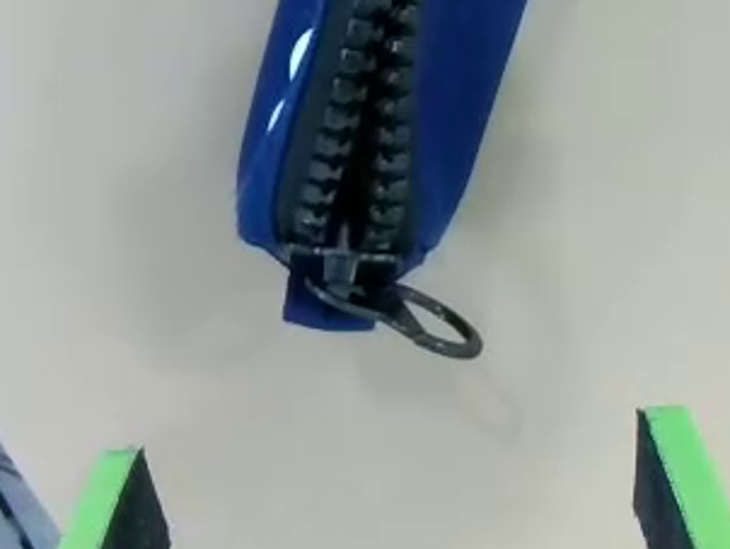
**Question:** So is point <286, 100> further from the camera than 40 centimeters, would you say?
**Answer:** no

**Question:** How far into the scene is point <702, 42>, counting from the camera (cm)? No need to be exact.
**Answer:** 31 centimeters

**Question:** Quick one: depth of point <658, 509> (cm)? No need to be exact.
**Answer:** 13 centimeters

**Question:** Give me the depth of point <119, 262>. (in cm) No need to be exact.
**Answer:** 34 centimeters

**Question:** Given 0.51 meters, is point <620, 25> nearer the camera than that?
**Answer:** yes

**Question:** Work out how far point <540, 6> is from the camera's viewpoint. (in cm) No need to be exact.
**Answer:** 30 centimeters

